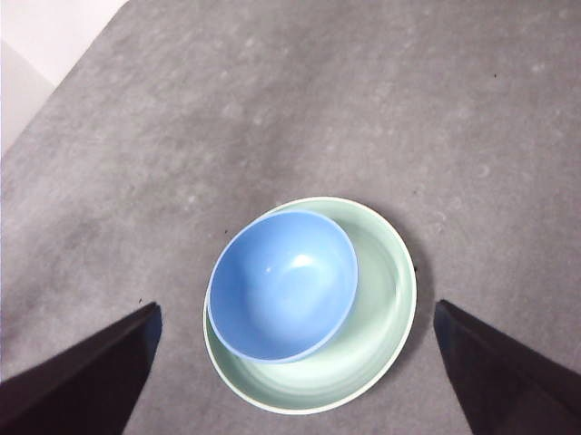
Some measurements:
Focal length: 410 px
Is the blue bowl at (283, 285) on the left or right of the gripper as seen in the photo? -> Looks like left.
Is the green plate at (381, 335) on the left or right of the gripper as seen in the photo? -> Looks like right.
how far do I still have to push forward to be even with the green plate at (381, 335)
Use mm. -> Looks like 179 mm.
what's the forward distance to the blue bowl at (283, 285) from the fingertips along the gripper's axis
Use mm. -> 243 mm forward.
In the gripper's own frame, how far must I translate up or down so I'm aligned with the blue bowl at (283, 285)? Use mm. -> Shift 136 mm down.
